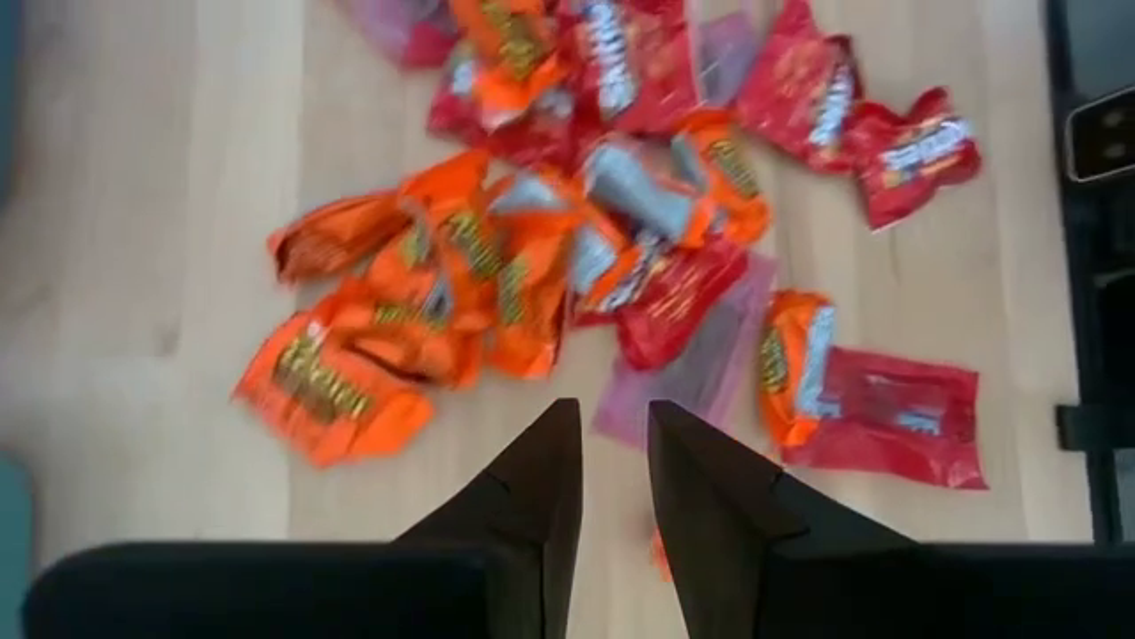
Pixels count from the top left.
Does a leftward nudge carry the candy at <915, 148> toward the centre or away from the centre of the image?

Toward the centre.

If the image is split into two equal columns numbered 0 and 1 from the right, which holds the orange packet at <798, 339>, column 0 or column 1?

Column 0.

